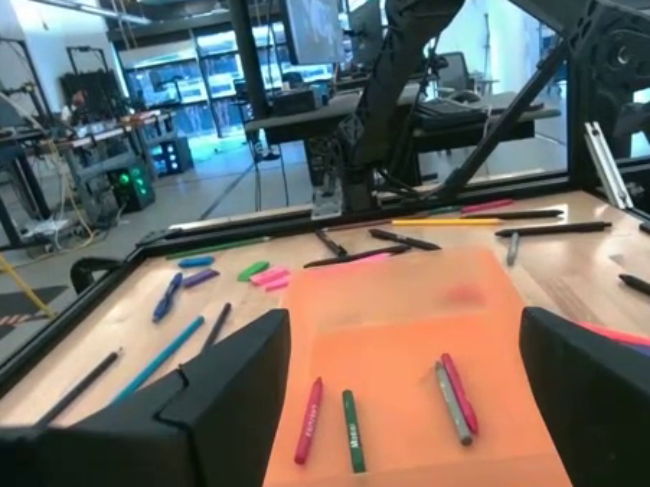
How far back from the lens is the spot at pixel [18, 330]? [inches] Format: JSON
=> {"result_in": 108}
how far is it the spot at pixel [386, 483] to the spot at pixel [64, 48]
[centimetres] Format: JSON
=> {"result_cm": 582}
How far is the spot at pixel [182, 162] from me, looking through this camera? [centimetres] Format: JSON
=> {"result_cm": 540}
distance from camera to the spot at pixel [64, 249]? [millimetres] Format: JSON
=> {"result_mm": 4067}
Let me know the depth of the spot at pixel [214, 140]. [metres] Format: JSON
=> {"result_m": 5.53}
